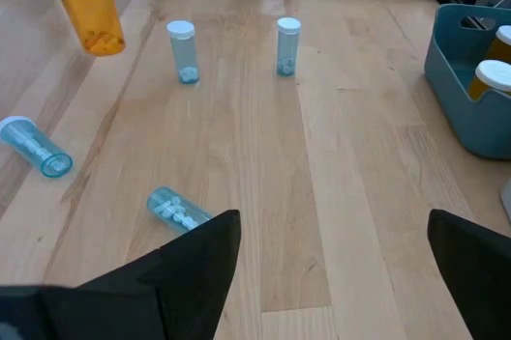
### The blue bottle at pixel x=180, y=27 is the target. Which way does the teal bin at pixel x=498, y=123 have to move in the image to reach it, right or left?
(A) right (B) left
B

### Which vertical direction in the image should the gripper move in to line up with the orange bottle at pixel x=90, y=6?
(A) up (B) down
A

### Picture the camera frozen in place: which way must the orange bottle at pixel x=90, y=6 move to reach the horizontal centre of the image?
(A) left (B) right
B

### Picture-wise, is the teal bin at pixel x=498, y=123 up or down from the blue bottle at pixel x=180, y=27?
(A) up (B) down
B

